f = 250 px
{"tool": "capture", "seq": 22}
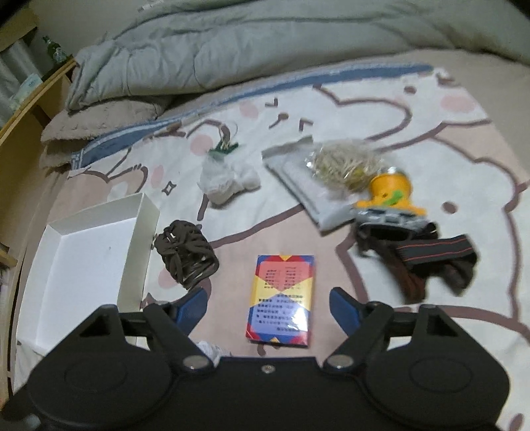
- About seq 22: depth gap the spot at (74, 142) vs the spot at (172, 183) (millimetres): 144
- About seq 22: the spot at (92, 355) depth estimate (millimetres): 48
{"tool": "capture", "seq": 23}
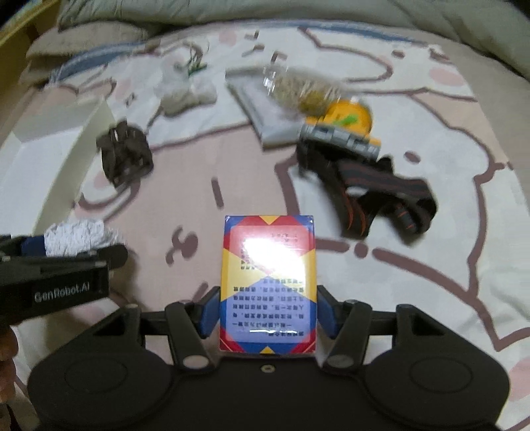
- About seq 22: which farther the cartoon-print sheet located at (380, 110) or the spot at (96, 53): spot at (96, 53)
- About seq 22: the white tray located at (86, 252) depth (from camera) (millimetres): 376
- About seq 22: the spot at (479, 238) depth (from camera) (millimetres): 205
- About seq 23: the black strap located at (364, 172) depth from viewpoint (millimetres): 182
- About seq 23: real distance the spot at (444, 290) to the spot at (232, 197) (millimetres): 212
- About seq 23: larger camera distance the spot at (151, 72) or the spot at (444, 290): spot at (151, 72)
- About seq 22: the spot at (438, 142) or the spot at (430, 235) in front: spot at (430, 235)
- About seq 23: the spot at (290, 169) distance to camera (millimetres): 233
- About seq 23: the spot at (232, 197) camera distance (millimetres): 224
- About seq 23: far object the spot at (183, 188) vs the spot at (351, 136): spot at (183, 188)
